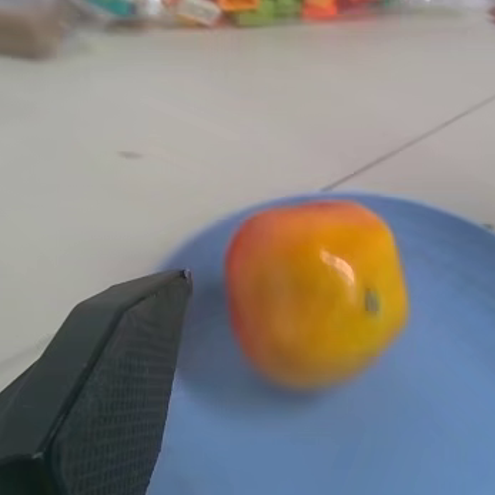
Is the fruit at (x=315, y=288)'s width under 10 centimeters? Reply YES or NO. -> YES
Depth estimate for the fruit at (x=315, y=288), please. I need it in centimetres. Tell me briefly. -> Depth: 18.1 centimeters.
